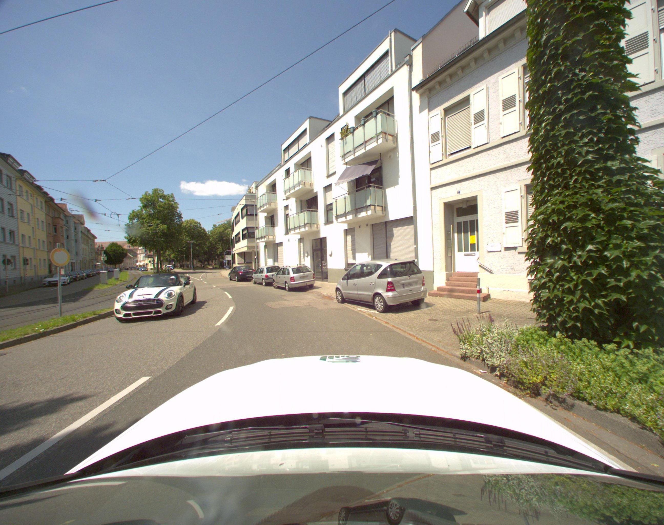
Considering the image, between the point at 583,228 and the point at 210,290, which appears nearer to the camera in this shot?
the point at 583,228

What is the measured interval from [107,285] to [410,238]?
28445mm

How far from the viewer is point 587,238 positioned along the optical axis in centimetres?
279

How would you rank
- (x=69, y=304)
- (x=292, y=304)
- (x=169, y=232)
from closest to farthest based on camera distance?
(x=292, y=304), (x=69, y=304), (x=169, y=232)

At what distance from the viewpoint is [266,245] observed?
27.5 meters

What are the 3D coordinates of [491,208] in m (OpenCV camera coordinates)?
(5.22, -1.73, 8.35)

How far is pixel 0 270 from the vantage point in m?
25.7

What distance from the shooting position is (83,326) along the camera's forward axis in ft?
24.3

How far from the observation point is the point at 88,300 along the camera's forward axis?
46.8 ft

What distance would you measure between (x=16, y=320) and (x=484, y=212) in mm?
17562

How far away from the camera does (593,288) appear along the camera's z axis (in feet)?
9.51

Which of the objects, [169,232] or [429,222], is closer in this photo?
[429,222]

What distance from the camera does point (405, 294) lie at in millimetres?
7294

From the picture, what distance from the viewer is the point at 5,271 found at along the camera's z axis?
26.5 m

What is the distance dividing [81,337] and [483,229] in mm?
11930

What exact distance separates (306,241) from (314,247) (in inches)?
30.6

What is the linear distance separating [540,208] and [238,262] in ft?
144

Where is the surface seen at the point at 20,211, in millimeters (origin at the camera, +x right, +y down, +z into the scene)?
(-39898, -6131, 31370)

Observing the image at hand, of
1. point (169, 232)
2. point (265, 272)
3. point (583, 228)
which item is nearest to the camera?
point (583, 228)

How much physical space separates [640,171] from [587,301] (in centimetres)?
156

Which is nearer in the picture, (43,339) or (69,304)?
(43,339)

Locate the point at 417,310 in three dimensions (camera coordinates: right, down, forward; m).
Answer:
(2.39, 1.44, 7.32)

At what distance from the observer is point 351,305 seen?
350 inches
